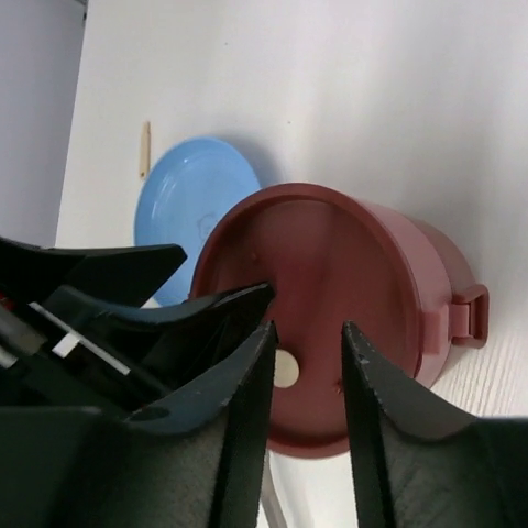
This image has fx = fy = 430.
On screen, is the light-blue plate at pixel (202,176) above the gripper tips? yes
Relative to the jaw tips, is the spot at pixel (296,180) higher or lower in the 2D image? higher
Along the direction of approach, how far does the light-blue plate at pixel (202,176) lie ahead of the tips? approximately 30.6 cm
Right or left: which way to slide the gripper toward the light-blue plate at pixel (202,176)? left
